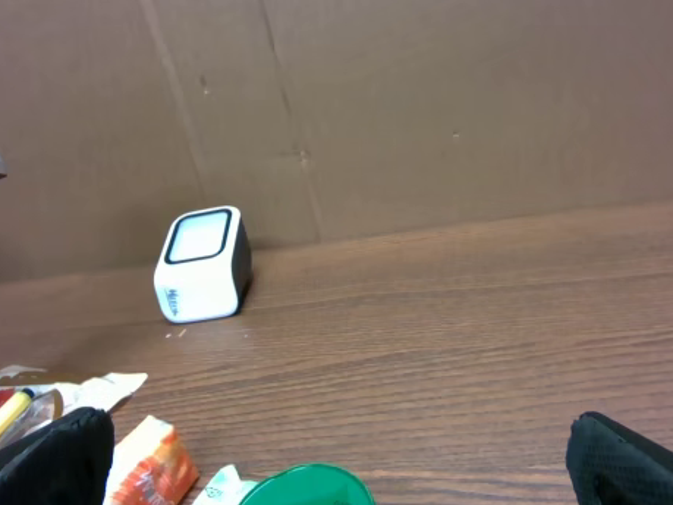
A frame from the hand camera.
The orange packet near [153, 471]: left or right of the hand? left
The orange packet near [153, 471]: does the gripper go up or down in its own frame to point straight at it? down
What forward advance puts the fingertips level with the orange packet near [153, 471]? approximately 0.135m
